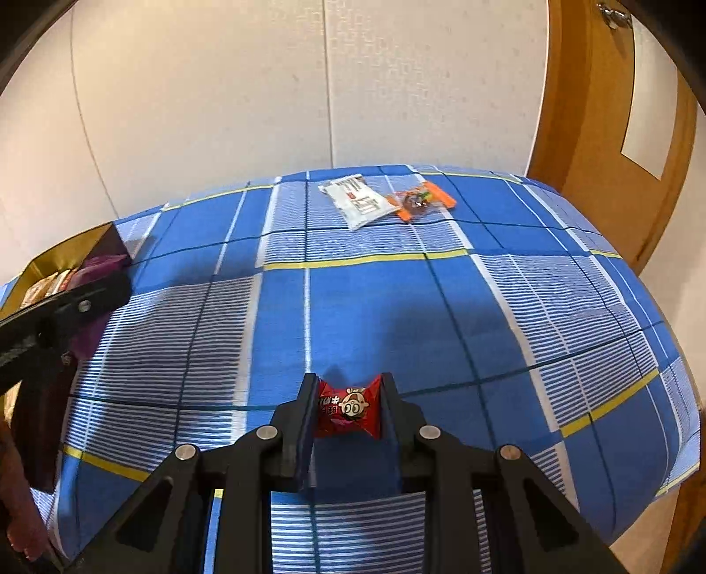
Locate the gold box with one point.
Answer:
[71, 256]

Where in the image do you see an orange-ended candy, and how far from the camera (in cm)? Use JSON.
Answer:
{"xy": [419, 201], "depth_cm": 23.2}

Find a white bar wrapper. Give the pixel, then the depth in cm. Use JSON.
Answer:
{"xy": [358, 203], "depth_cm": 24.0}

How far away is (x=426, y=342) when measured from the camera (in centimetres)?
15.5

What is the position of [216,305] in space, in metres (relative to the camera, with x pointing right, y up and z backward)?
(-0.095, 0.002, -0.180)

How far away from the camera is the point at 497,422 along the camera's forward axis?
12.0 centimetres

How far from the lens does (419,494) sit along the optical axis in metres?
0.101

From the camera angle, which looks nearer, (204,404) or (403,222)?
(204,404)

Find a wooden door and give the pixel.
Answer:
(596, 133)

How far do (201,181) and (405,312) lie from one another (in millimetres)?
362

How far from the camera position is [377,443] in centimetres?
11.9

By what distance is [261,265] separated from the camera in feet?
0.669

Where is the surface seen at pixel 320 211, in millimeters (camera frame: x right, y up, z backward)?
(-27, 94, -251)

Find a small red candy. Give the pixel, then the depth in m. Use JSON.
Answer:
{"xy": [349, 411], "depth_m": 0.098}

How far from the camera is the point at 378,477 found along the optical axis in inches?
4.28

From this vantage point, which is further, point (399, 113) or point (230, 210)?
point (399, 113)

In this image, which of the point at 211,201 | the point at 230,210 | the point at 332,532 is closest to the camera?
the point at 332,532

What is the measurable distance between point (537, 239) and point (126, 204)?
59.2 cm

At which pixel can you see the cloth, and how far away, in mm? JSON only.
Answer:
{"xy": [441, 331], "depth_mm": 160}

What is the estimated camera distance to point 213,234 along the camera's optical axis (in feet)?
0.790

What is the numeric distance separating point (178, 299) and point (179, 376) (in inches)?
2.85

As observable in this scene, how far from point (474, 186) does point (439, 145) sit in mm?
119

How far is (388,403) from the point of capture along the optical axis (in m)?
0.091
